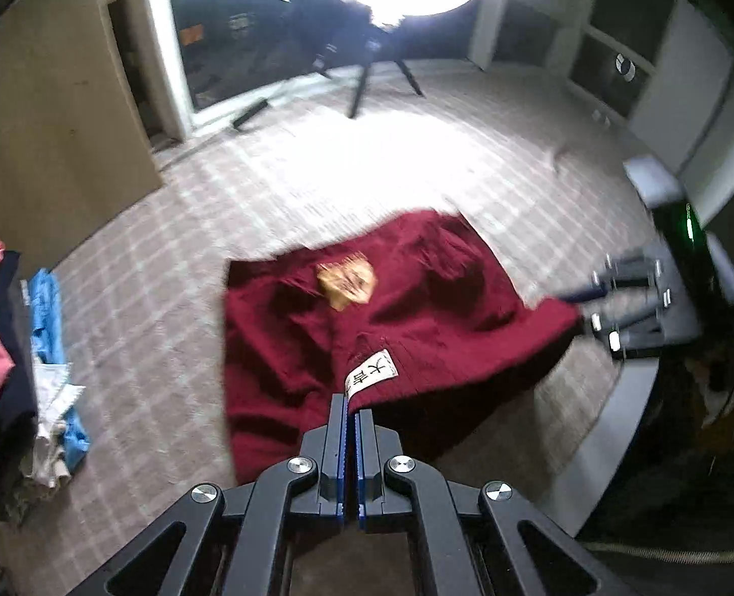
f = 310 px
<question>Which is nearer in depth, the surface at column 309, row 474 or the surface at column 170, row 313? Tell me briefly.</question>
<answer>The surface at column 309, row 474, I think.</answer>
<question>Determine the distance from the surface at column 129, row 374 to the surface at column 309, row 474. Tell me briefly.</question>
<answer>It comes to 28.7 cm.</answer>
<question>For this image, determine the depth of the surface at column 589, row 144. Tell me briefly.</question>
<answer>Close to 56.9 cm.</answer>
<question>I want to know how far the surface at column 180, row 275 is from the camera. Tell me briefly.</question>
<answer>Roughly 30.5 cm from the viewpoint.</answer>
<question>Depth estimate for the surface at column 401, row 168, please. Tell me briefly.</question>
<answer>Depth: 41.4 cm.</answer>
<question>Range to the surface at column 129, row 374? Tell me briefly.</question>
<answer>24.1 cm from the camera.</answer>
